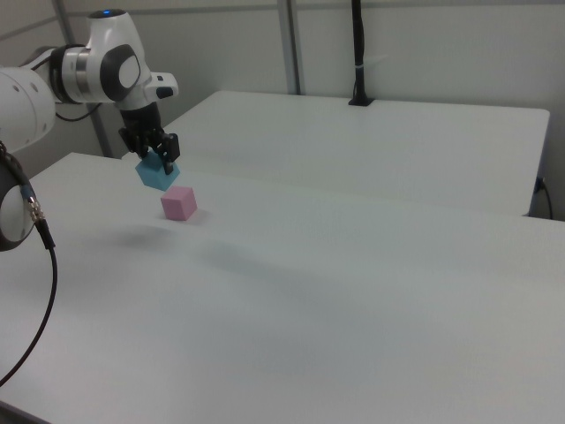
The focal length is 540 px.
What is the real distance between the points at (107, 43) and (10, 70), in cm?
24.5
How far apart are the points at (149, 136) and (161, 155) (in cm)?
4.7
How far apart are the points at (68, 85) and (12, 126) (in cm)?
27.0
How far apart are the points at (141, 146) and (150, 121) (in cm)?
9.4
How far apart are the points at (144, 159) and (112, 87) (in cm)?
28.5
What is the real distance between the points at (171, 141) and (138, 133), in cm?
8.0
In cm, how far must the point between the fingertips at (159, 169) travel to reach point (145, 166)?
3.2
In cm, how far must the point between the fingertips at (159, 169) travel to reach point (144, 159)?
3.9
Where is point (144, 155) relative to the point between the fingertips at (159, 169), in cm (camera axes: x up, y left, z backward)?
2.8, 3.0, 1.4
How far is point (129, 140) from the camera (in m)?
1.17
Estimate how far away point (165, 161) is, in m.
1.16
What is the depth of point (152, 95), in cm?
105.5
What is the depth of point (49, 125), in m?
0.76
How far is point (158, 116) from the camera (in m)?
1.11
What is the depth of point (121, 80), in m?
0.93
